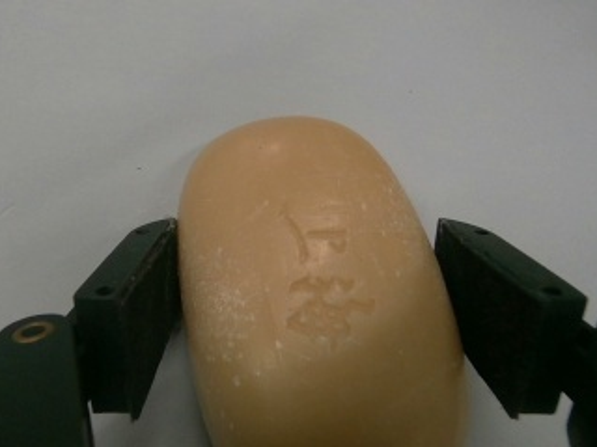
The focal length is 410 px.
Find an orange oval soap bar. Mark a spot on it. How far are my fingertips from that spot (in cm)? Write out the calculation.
Where the fingertips would meet: pixel (297, 250), depth ≈ 11.4 cm
Orange oval soap bar: pixel (327, 354), depth ≈ 6.6 cm
Ahead = object depth - fingertip depth = 6.6 - 11.4 = -4.8 cm
Right of the fingertips ≈ 0.1 cm
Down from the fingertips ≈ 1.4 cm
Distance = sqrt(ahead^2 + right^2 + down^2) = sqrt((-4.8)^2 + 0.1^2 + 1.4^2) = 5.0 cm
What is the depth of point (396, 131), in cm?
12.8
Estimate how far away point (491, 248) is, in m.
0.079
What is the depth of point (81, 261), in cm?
10.9
